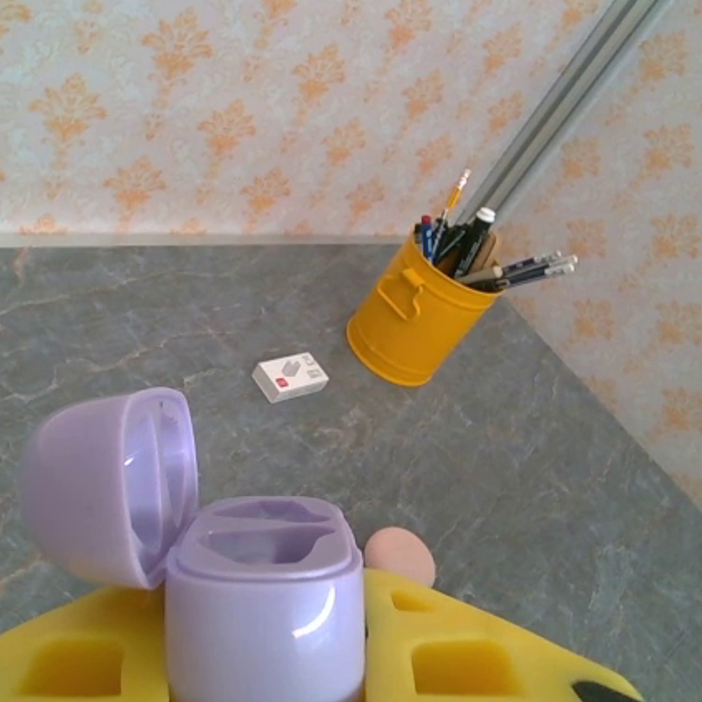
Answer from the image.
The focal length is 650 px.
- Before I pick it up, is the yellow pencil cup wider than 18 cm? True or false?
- false
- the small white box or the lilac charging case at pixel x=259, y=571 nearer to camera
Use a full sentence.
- Between the lilac charging case at pixel x=259, y=571 and the small white box, the nearer to the camera turns out to be the lilac charging case.
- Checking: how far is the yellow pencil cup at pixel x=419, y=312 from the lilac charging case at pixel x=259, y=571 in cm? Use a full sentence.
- The straight-line distance between the yellow pencil cup at pixel x=419, y=312 and the lilac charging case at pixel x=259, y=571 is 48.5 cm.
